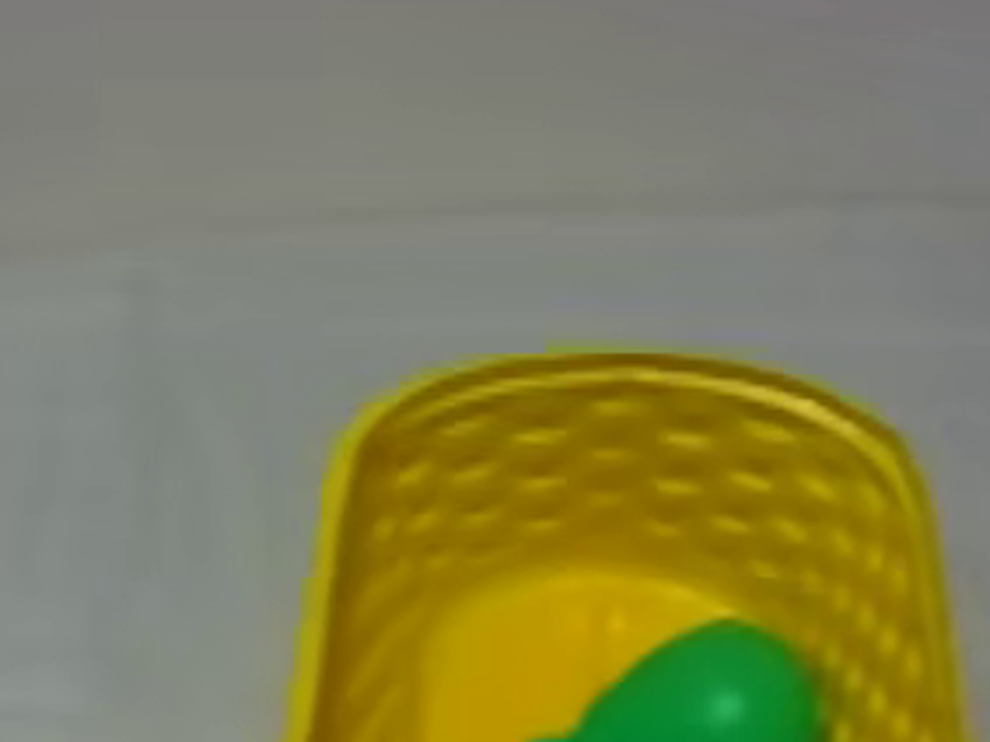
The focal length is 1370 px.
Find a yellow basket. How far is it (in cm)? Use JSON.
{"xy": [585, 502], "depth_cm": 46.9}
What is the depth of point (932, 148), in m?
0.59
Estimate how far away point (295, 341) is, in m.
0.57
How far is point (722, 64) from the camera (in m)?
0.56
